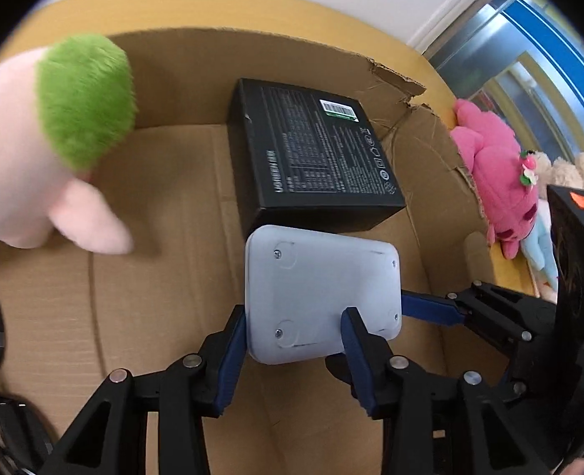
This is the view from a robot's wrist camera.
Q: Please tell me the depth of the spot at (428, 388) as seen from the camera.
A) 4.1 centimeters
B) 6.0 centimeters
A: B)
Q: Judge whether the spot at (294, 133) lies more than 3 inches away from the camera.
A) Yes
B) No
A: A)
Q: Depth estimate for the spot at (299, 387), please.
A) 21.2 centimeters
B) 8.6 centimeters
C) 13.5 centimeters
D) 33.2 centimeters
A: C)
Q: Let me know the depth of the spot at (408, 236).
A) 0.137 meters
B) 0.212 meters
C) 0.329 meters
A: B)
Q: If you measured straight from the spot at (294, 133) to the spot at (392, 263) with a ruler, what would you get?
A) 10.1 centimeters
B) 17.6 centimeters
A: A)
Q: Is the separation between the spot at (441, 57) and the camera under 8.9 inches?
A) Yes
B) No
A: B)
